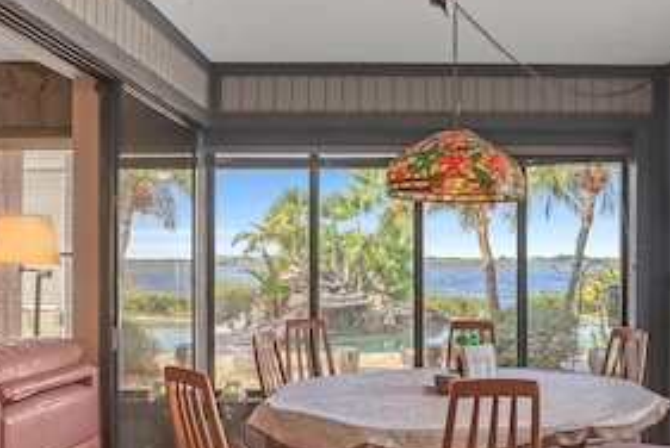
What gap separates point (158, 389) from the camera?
410 centimetres

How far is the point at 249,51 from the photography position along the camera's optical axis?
4760mm

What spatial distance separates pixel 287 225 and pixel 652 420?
301 centimetres

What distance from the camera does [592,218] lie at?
4921mm

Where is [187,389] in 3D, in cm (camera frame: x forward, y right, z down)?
(256, -46, 54)

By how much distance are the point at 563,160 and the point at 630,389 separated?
218 centimetres

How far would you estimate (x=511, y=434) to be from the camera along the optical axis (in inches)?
87.2

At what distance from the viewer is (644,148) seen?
4.71m

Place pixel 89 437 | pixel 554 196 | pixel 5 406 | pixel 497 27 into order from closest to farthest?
pixel 5 406 → pixel 89 437 → pixel 497 27 → pixel 554 196

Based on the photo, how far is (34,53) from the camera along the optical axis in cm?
329

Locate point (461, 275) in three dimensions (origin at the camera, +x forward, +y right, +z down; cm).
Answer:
(506, 86, 35)

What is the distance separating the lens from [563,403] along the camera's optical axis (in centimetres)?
284

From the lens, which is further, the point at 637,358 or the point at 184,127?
the point at 184,127

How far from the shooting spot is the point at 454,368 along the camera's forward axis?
3.41m

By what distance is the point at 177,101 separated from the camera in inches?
174

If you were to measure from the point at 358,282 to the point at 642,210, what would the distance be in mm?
1923

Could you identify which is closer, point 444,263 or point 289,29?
point 289,29

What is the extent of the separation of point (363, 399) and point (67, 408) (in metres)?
1.18

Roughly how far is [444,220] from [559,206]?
2.55 feet

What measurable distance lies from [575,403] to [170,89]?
271 centimetres

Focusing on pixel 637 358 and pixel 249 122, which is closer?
pixel 637 358

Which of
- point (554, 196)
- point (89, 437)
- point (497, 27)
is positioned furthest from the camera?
point (554, 196)

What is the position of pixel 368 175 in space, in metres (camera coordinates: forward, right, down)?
(5.17, 0.25, -0.32)
